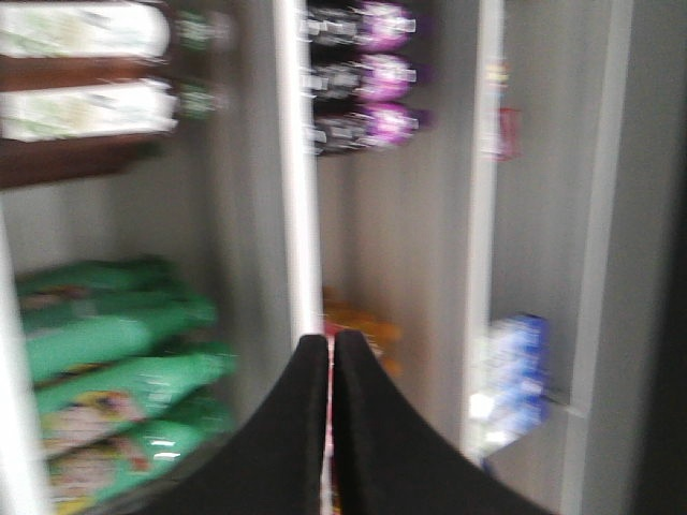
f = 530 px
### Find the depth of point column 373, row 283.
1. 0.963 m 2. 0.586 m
1

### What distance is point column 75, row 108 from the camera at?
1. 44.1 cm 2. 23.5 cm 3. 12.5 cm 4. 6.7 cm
1

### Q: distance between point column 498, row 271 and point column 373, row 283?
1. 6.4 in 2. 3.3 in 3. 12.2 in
3

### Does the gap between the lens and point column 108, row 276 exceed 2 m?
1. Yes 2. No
2

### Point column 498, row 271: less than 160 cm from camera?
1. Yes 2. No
1

